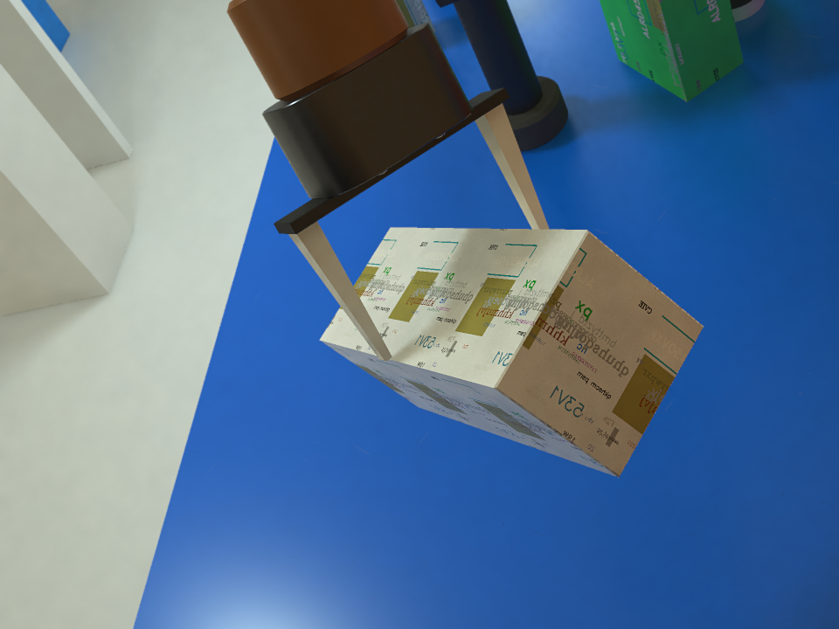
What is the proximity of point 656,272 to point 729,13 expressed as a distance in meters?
0.261

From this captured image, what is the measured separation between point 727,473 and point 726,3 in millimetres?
446

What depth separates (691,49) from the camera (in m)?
1.002

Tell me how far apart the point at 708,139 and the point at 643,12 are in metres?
0.126

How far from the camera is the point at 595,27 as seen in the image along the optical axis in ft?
3.819

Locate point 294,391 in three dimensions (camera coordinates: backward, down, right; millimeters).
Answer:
(-989, 68, -110)

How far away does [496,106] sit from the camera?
54.5 cm

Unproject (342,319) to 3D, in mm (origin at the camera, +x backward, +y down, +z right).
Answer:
(-627, 3, -43)

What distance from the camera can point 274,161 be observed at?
123.2 centimetres

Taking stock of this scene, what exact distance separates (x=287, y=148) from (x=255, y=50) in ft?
0.153

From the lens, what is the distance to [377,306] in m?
0.597

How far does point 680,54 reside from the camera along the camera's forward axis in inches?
39.35

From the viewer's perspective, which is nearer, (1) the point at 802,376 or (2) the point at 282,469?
(1) the point at 802,376

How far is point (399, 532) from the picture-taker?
33.44 inches

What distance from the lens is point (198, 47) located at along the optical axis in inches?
126.21

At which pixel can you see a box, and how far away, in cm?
(521, 336), 45.9 cm

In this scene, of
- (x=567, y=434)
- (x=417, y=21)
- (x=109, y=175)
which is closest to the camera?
(x=567, y=434)

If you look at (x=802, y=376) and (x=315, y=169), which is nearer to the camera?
(x=315, y=169)
